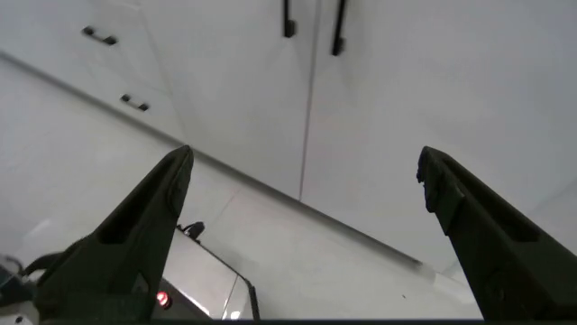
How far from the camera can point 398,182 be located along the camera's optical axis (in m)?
0.538

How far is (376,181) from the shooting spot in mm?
570

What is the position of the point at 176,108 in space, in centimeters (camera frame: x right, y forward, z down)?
(-30.0, 81.7, -15.0)

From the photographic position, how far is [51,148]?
1.054 metres

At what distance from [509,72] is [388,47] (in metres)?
0.136

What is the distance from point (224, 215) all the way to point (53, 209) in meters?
0.543

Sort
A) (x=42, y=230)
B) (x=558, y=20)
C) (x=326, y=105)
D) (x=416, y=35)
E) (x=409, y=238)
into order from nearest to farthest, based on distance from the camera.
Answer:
(x=558, y=20)
(x=416, y=35)
(x=326, y=105)
(x=409, y=238)
(x=42, y=230)

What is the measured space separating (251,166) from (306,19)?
0.469m

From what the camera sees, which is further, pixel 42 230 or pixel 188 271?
pixel 42 230

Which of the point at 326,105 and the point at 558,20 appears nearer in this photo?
the point at 558,20

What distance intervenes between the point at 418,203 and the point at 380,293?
1.067 ft

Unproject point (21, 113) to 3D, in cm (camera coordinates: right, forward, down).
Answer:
(-103.9, 115.8, -19.6)

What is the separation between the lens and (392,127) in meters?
0.457

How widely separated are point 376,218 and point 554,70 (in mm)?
433

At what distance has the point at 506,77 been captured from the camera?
320 mm

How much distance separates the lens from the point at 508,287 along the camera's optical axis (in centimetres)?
7.1

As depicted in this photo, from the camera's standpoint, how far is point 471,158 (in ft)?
1.359

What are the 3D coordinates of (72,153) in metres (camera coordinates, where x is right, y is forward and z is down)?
(-0.752, 1.041, -0.035)

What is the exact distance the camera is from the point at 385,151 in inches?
19.66

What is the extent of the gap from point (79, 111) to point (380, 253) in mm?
1210

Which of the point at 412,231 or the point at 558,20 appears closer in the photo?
the point at 558,20

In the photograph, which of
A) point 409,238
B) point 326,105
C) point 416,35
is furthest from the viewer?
point 409,238

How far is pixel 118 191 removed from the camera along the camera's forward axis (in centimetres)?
94.5
